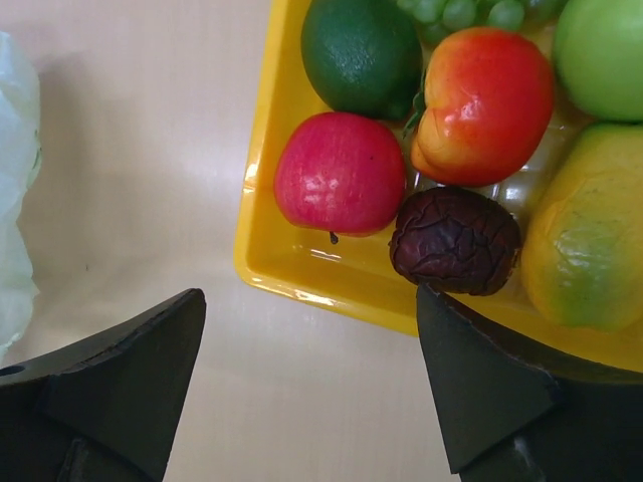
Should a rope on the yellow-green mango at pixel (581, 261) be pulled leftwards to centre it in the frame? Yes.
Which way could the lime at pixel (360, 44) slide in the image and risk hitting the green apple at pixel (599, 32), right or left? Right.
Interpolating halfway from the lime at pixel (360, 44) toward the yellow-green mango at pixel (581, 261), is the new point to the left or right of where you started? Right.
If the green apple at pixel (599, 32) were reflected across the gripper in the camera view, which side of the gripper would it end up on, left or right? Left.
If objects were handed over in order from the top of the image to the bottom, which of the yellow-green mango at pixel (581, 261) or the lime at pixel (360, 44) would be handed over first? The lime.
